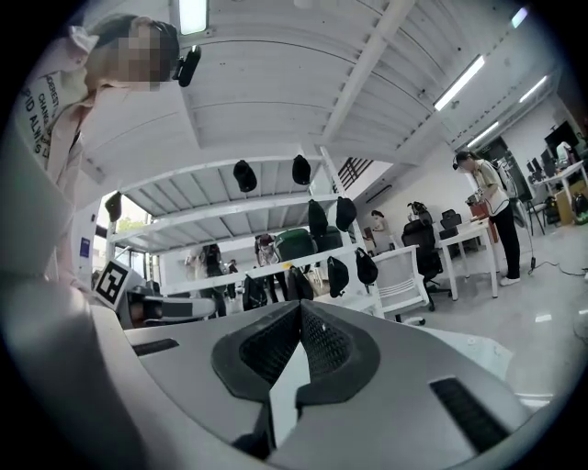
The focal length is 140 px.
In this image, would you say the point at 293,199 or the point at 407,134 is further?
the point at 407,134

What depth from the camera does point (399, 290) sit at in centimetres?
97.2

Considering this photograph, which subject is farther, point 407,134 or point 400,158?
point 400,158

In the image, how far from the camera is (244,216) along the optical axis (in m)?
1.016

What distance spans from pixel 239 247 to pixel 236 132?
4720mm

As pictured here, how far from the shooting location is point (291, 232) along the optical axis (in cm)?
105.3

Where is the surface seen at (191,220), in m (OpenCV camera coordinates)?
(-0.685, -0.082, 0.758)

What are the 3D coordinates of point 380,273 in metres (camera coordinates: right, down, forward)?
(0.665, 0.320, 1.003)

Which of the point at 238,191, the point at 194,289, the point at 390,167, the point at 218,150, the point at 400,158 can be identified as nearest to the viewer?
the point at 194,289

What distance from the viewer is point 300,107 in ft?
4.964

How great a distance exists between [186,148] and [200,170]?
1199mm

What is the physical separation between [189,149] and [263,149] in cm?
105.5

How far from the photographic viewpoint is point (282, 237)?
102.1 cm

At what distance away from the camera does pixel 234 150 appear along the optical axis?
5.381ft

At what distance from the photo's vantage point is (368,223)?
512.5 centimetres

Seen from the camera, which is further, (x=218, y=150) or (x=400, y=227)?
(x=400, y=227)

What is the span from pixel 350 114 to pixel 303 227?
77.36 inches

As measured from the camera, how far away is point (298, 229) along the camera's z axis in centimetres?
108.9

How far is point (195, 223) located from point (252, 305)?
2.364ft

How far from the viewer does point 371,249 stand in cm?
206.1

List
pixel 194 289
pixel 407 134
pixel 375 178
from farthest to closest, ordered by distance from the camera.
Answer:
pixel 375 178, pixel 407 134, pixel 194 289

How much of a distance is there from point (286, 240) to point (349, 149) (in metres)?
2.249

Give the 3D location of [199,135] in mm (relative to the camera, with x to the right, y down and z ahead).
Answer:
(-1352, -1349, 1424)
